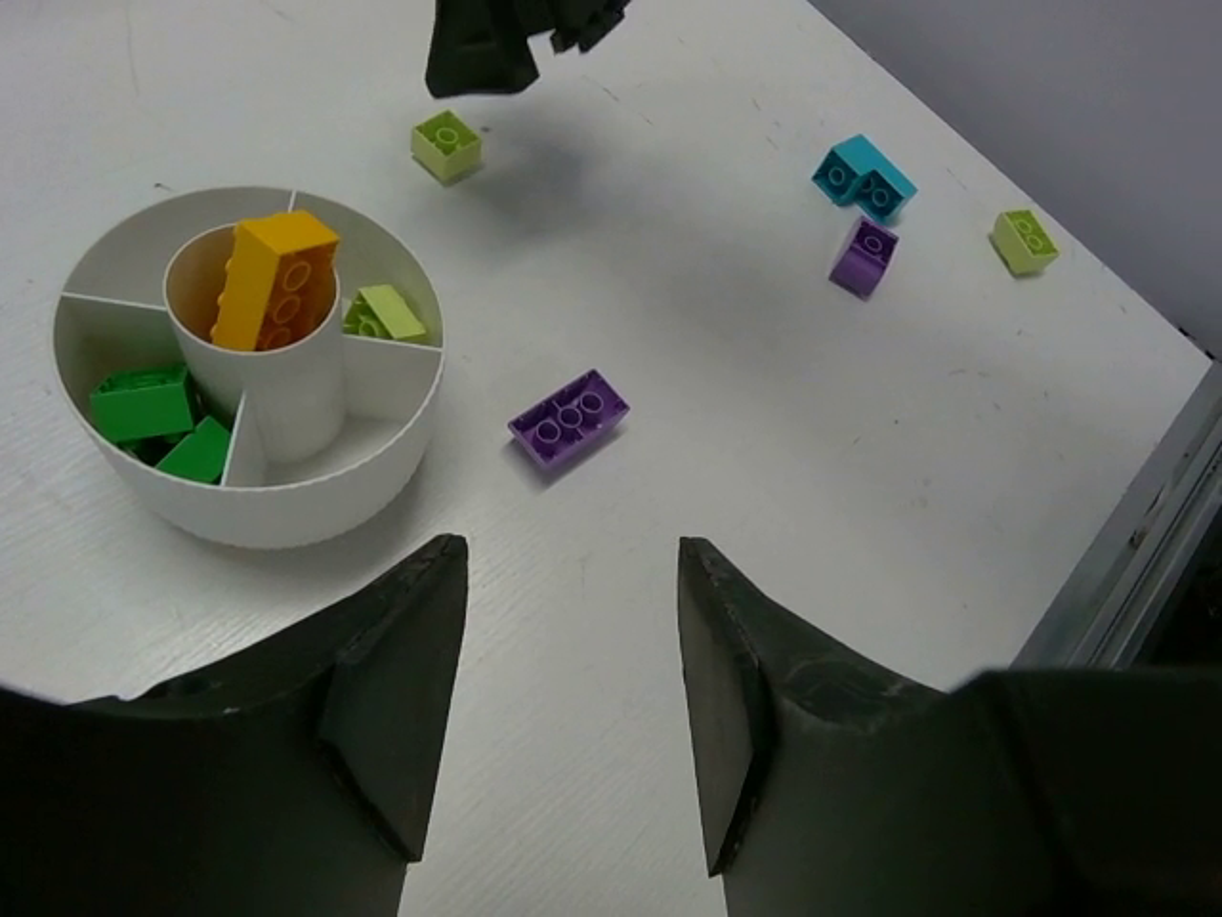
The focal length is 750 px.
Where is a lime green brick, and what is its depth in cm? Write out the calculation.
Position in the image: (447, 148)
Endpoints: (421, 122), (470, 170)
Apparent size = sqrt((470 - 421)^2 + (170 - 122)^2) = 69 px
Real size ≈ 4.1 cm
Depth = focal length * real size / apparent size = 750 * 4.1 / 69 = 44.6 cm
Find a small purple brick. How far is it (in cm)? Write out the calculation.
Position in the image: (575, 415)
Endpoints: (552, 393), (587, 446)
Apparent size = sqrt((587 - 552)^2 + (446 - 393)^2) = 64 px
Real size ≈ 3.6 cm
Depth = focal length * real size / apparent size = 750 * 3.6 / 64 = 42.2 cm
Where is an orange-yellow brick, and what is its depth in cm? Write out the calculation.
Position in the image: (277, 295)
Endpoints: (266, 348), (293, 212)
Apparent size = sqrt((293 - 266)^2 + (348 - 212)^2) = 139 px
Real size ≈ 5.3 cm
Depth = focal length * real size / apparent size = 750 * 5.3 / 139 = 28.6 cm
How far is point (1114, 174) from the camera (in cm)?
64.9
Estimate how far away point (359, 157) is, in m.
0.475
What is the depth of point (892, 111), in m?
0.654
